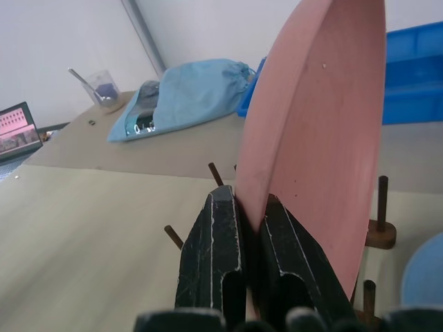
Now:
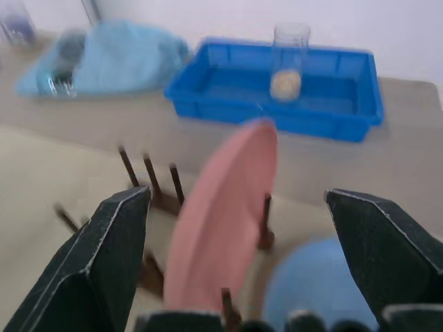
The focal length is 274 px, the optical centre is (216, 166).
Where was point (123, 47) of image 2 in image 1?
[191, 83]
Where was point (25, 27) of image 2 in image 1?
[111, 92]
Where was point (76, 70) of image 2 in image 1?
[155, 112]
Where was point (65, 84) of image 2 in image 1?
[148, 128]
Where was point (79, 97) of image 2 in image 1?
[160, 135]
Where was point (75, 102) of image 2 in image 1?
[157, 140]
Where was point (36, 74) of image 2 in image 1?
[124, 123]
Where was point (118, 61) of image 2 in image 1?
[188, 96]
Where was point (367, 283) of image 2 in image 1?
on the gripper
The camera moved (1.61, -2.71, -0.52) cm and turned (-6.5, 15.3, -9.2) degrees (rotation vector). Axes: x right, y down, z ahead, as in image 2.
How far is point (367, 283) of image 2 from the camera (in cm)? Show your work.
Same point in image 1: it moves with the camera, so can't triangulate
Depth by eye ≈ 7.7 cm
